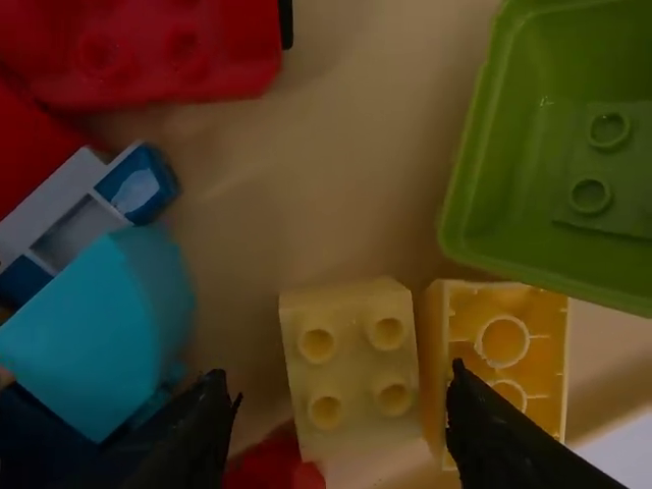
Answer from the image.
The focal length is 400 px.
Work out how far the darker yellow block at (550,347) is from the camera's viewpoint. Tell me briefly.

Looks like 10.3 cm.

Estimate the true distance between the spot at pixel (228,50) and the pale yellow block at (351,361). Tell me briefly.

Close to 7.6 cm.

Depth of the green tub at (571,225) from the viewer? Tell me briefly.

Somewhere near 10.4 cm.

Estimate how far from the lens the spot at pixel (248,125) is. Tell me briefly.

10.5 cm or so.

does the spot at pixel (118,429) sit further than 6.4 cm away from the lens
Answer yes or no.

Yes.

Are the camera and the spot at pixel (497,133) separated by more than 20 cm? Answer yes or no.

No.

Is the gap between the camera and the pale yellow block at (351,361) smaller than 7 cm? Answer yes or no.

No.

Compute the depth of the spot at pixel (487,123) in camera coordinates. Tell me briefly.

Close to 9.9 cm.

